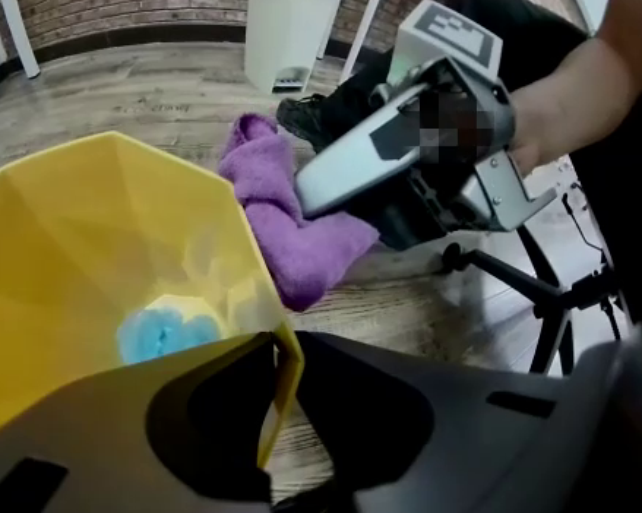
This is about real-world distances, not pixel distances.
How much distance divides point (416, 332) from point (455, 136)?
0.424 meters

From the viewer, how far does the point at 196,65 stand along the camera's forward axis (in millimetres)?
590

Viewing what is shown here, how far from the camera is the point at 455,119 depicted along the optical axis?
0.106 metres

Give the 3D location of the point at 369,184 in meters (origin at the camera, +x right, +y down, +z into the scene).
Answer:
(0.024, -0.034, 0.103)

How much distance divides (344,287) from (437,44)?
387 mm

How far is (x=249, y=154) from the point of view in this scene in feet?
0.294

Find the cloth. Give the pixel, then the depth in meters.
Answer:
(290,218), 0.104 meters

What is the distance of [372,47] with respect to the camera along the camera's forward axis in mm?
979

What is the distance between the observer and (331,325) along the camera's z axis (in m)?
0.393

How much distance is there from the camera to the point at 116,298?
13.2 centimetres

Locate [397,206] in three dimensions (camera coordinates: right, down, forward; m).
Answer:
(0.059, -0.037, 0.165)

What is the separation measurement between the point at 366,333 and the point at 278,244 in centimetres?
36.1

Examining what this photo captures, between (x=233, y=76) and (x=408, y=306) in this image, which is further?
(x=233, y=76)

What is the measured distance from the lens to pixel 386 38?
0.939 meters

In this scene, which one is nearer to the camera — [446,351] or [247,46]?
[446,351]

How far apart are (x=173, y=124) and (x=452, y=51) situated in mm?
634

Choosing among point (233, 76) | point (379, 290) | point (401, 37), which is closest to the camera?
point (401, 37)

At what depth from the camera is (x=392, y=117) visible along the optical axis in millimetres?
97

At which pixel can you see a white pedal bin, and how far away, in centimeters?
(290, 25), 41.8 centimeters
